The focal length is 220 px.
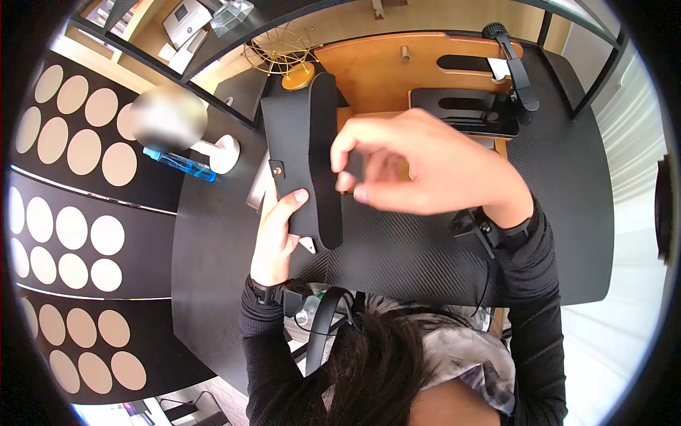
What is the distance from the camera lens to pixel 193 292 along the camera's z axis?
484 mm

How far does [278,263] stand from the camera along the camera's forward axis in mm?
263

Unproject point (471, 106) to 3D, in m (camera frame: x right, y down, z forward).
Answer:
(0.223, -0.182, 0.299)

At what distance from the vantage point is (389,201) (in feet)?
0.455

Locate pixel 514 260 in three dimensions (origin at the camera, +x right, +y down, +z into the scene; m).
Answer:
(0.149, 0.044, 0.142)

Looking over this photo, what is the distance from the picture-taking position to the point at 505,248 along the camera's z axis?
0.159m

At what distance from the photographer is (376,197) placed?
0.468 feet

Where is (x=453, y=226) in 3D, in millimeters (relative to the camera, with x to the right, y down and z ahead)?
(104, 15, 187)

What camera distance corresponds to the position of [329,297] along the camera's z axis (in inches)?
20.04

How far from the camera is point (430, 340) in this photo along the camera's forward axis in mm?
197

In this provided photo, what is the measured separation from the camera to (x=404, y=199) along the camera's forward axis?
13.3 cm

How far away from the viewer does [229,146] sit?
477 mm
